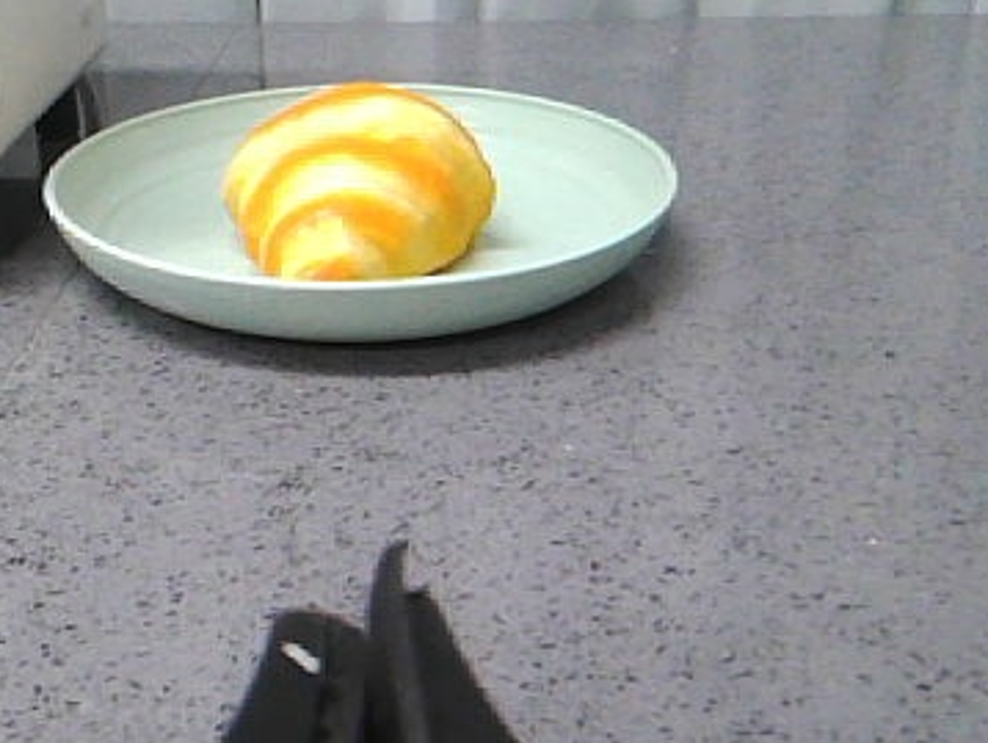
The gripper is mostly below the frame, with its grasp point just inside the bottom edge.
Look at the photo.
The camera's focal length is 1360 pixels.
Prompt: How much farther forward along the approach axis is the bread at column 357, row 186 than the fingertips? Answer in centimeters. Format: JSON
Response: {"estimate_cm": 27.6}

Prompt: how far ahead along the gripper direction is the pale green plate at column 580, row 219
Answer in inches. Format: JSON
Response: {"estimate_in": 12.9}

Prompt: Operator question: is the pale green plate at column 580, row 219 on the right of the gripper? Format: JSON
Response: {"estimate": true}

